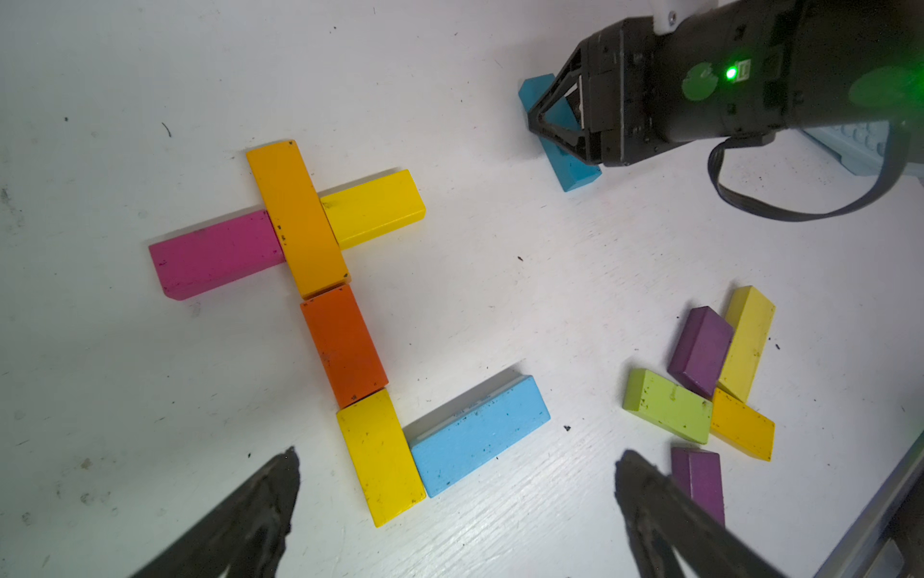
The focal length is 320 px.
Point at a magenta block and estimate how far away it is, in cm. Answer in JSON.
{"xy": [214, 253], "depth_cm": 17.9}
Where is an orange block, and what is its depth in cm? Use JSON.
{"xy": [345, 346], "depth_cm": 18.5}
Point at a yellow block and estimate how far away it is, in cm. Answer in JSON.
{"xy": [373, 208], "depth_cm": 20.6}
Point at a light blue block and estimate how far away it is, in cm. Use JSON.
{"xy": [480, 436], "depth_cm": 19.3}
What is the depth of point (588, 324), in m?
0.243
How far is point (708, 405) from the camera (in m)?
0.238
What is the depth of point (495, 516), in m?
0.199
